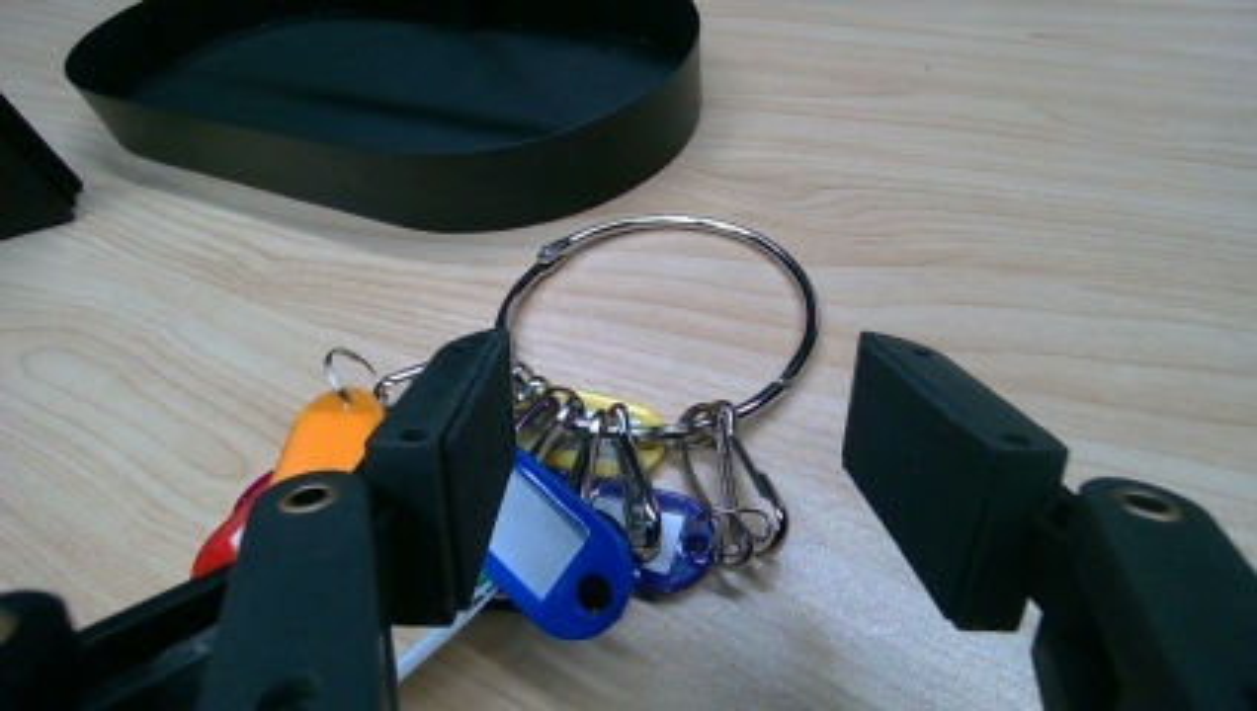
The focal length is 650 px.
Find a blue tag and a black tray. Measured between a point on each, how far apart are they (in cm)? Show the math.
Blue tag: at (555, 561), depth ≈ 11.2 cm
Black tray: at (452, 117), depth ≈ 26.8 cm
Gap in the image plane ≈ 14.8 cm
Depth gap = 26.8 - 11.2 = 15.6 cm
Distance = √(gap in the image plane² + depth gap²) = √(14.8² + 15.6²) = 21.5 cm
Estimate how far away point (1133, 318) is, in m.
0.16
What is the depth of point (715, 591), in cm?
12.9
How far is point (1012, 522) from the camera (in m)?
0.07
